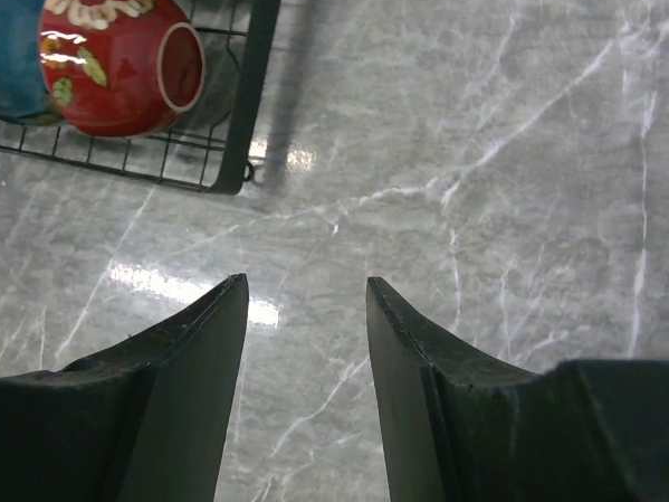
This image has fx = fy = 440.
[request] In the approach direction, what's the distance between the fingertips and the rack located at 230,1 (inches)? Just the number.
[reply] 11.7
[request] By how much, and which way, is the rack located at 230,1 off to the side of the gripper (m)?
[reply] left: 0.072
